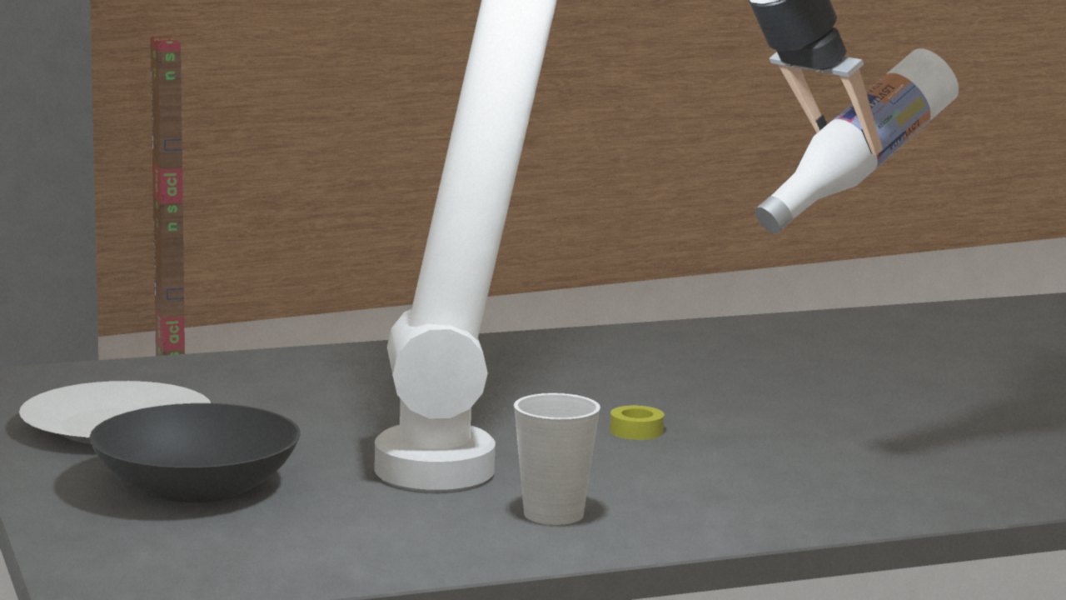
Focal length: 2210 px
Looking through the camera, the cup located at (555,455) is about 1.93 m away.
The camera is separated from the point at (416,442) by 2.04 m.
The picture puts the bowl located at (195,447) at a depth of 2.09 m.
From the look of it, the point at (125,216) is 5.76 m from the camera.
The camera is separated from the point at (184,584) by 1.80 m.
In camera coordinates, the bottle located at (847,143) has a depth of 2.01 m.
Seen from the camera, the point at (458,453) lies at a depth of 2.03 m.
